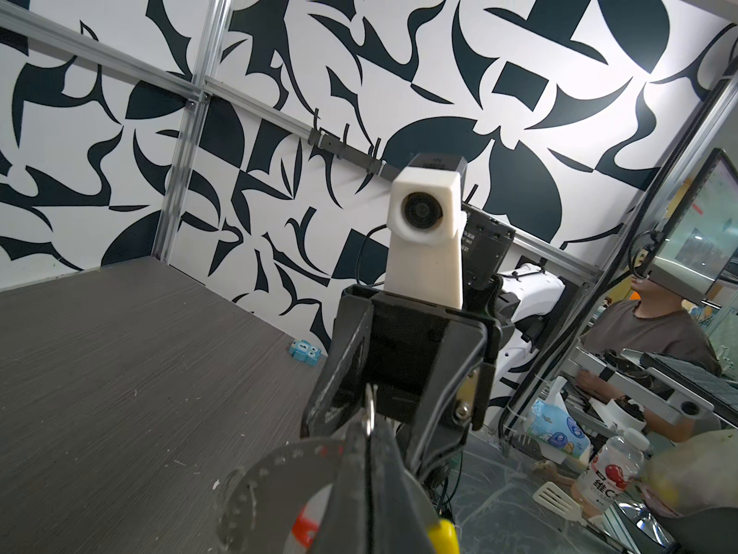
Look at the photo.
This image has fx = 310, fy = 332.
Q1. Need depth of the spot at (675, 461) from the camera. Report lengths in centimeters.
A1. 110.5 centimeters

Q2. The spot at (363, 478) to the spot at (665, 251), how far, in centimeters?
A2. 67.5 centimeters

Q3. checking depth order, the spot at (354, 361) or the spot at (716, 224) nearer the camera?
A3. The spot at (354, 361)

